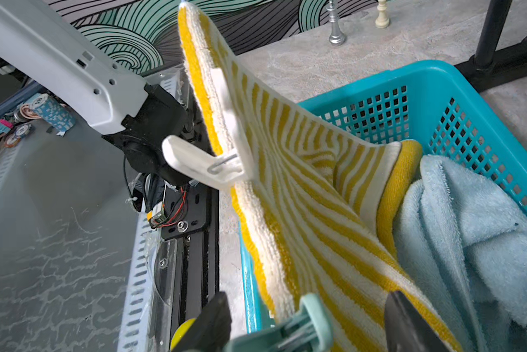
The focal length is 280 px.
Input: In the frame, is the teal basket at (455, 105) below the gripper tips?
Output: no
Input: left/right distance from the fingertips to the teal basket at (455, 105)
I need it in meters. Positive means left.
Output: -0.166
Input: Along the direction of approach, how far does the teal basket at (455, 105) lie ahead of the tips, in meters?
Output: 0.230
